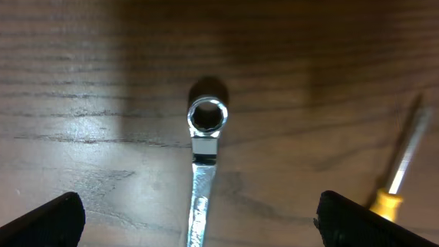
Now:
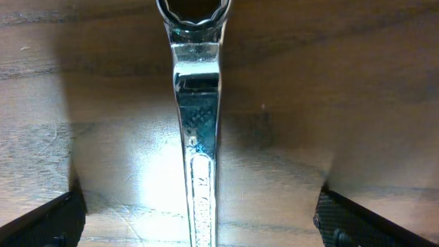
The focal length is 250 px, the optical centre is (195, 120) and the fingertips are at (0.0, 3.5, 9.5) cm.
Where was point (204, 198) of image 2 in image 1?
[199, 222]
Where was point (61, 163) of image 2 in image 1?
[106, 195]
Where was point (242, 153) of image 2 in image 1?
[223, 194]
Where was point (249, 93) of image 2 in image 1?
[229, 160]
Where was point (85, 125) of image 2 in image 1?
[129, 172]
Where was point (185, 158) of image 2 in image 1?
[191, 198]
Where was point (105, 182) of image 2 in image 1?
[133, 208]
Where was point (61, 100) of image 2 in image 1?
[117, 157]
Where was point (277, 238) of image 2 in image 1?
out of view
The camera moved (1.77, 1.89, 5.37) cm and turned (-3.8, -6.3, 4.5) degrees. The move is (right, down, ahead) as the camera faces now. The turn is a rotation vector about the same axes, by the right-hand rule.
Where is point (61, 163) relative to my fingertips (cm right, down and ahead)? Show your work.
In image 1: (106, 195)
Lens distortion: small
Corrected for the turn = (106, 195) rotated by (3.8, 6.3, -4.5) degrees = (142, 181)
Disparity in x = 142 - 61 = 81 px
Pixels from centre = 142 - 195 = -53 px
Depth = (focal length * move right - pixels from centre * move ahead) / disparity = (250 * 1.77 - (-53) * 5.37) / 81 = (442.5 - (-284.61)) / 81 = 727.11 / 81 = 9.0 cm
Right of the camera = (x - centre x) * depth / focal length = (61 - 195) * 9.0 / 250 = -4.8 cm
Down from the camera = (y - centre y) * depth / focal length = (163 - 120) * 9.0 / 250 = 1.5 cm
From the fingertips = (right, down, depth) - fingertips = (-4.8, 1.5, 9.0) - (0.0, 3.5, 9.5) = (-4.8, -2.0, -0.5) cm
Would the fingertips close on that exact spot? no
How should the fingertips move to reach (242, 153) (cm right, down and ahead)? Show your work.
In image 1: (223, 194)
Lens distortion: small
Corrected for the turn = (223, 194) rotated by (3.8, 6.3, -4.5) degrees = (256, 174)
Disparity in y = 174 - 153 = 21 px
Pixels from centre = 174 - 120 = 54 px
Depth = (focal length * move down - pixels from centre * move ahead) / disparity = (250 * 1.89 - 54 * 5.37) / 21 = (472.5 - 289.98) / 21 = 182.52 / 21 = 8.7 cm
Right of the camera = (x - centre x) * depth / focal length = (242 - 195) * 8.7 / 250 = 1.6 cm
Down from the camera = (y - centre y) * depth / focal length = (153 - 120) * 8.7 / 250 = 1.1 cm
From the fingertips = (right, down, depth) - fingertips = (1.6, 1.1, 8.7) - (0.0, 3.5, 9.5) = (1.6, -2.4, -0.8) cm
Would the fingertips close on that exact spot? no
